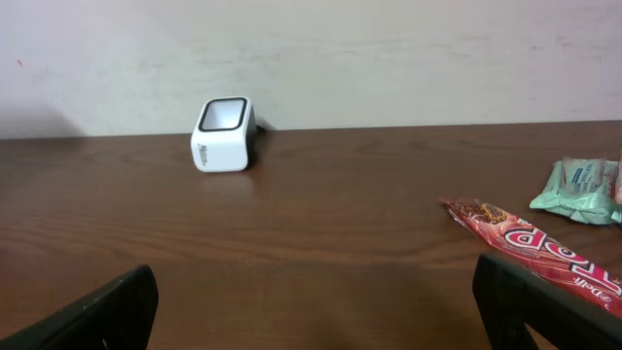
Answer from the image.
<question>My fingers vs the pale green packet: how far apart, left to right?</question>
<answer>right by 0.286 meters</answer>
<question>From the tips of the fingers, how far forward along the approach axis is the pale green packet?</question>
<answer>~0.224 meters</answer>
